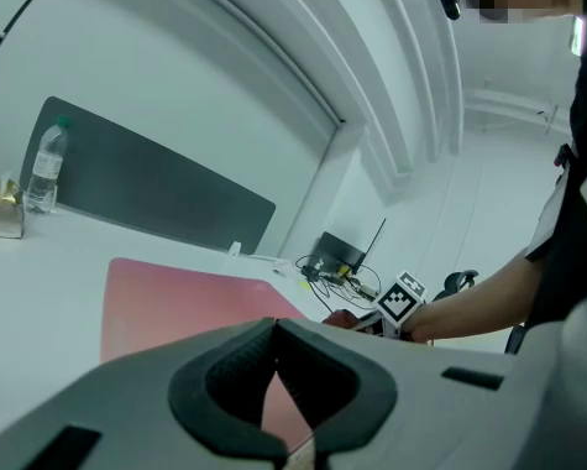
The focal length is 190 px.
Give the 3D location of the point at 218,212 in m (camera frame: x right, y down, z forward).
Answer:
(-0.251, -0.076, 0.586)

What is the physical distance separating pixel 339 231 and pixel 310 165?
528 mm

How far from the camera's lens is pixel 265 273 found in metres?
0.676

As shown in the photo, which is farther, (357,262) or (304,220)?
(304,220)

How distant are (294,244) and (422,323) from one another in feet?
3.196

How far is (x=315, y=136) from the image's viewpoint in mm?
1141

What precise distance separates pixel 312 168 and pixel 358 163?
0.329m

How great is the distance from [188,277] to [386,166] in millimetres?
1855

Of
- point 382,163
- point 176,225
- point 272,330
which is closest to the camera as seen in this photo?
point 272,330

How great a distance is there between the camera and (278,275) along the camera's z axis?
748mm

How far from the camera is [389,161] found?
167.0 centimetres

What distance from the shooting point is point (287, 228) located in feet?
4.097

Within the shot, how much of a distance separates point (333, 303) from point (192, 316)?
57.3 cm

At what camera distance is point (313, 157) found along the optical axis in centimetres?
118.8

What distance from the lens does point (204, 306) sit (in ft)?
1.037

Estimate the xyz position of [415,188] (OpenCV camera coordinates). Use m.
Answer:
(1.322, -0.489, 1.803)

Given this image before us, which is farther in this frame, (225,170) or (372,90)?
(372,90)

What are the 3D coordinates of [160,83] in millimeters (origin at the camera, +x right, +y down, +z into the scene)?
(-496, -580, 480)

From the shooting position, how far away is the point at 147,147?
36.7 centimetres

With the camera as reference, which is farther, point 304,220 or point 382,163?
point 382,163

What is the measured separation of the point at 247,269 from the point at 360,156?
106.3 cm

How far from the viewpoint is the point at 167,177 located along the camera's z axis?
0.435 meters

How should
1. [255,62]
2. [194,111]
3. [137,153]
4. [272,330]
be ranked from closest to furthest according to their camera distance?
[272,330], [137,153], [194,111], [255,62]
